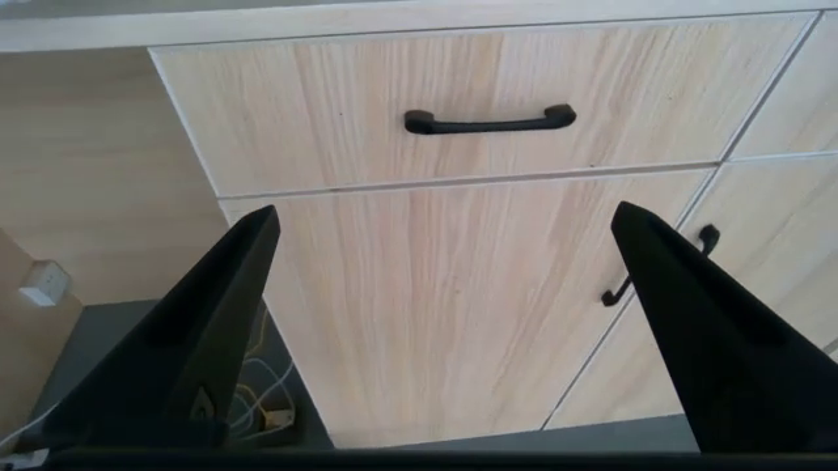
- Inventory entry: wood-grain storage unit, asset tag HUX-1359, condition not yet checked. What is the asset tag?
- The asset tag is HUX-1359.
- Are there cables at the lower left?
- Yes, there are some.
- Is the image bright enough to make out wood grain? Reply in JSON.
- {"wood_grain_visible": true}
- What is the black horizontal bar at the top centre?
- It is a handle on the front of a drawer.
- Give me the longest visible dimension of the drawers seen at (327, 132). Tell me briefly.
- 464 mm end to end.
